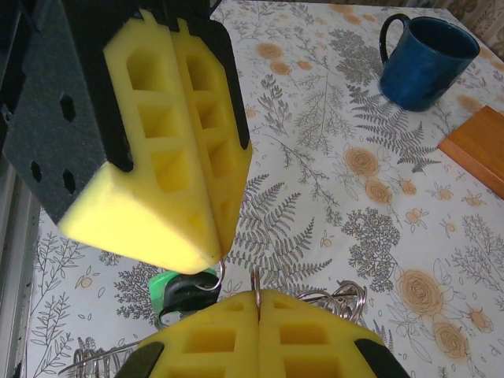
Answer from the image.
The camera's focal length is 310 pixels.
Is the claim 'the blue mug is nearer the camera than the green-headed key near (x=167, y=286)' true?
no
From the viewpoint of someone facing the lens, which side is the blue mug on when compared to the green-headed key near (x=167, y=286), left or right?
left
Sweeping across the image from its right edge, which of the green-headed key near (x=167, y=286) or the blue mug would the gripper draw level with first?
the blue mug
